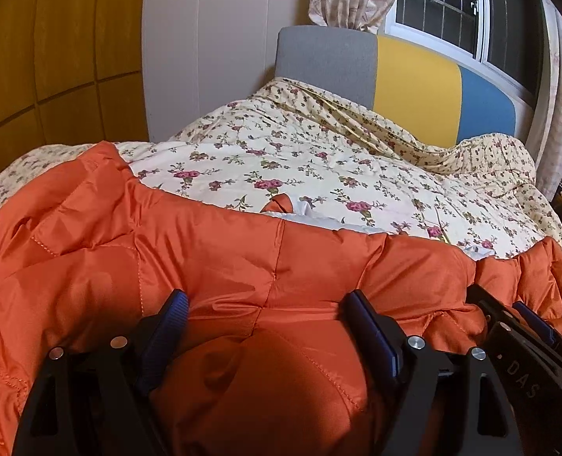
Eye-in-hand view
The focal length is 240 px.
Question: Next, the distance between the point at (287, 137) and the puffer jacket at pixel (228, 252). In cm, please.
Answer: ~50.1cm

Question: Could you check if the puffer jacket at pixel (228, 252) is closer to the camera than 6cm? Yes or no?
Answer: no

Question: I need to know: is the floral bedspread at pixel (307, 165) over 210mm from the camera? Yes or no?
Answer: yes

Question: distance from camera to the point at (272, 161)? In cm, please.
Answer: Maybe 31.6cm.

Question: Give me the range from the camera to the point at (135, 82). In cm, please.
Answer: The point at (135, 82) sits about 109.1cm away.

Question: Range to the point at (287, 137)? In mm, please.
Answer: 554mm, roughly.

